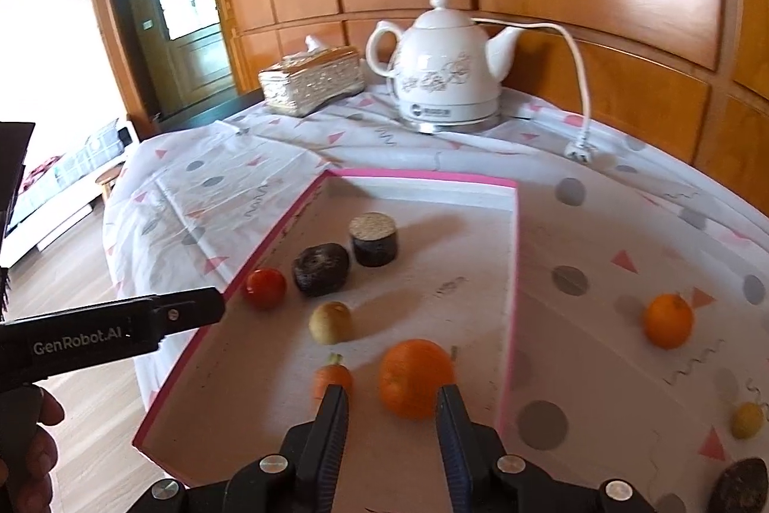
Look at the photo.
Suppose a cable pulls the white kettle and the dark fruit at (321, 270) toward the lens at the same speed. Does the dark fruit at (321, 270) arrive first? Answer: Yes
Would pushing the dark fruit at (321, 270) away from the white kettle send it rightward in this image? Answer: No
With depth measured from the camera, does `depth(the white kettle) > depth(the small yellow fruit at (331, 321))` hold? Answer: Yes
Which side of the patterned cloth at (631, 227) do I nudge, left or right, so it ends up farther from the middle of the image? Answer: Left
